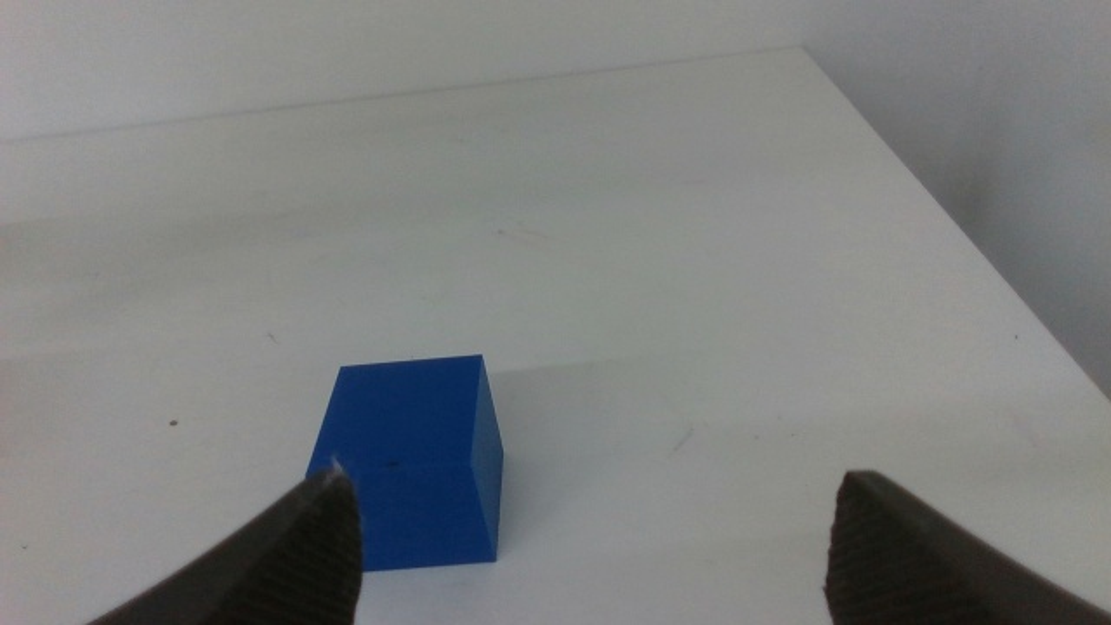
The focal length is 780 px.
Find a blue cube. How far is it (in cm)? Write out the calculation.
Position in the image: (410, 436)
Edges: (397, 363), (413, 566)
Span in the image = sqrt((413 - 397)^2 + (566 - 363)^2) = 204 px
True span: about 7.0 cm
Distance = focal length * true span / span in the image = 780 * 7.0 / 204 = 26.8 cm
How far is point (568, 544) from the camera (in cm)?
27.4
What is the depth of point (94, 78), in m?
0.603
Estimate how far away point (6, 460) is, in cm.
33.7
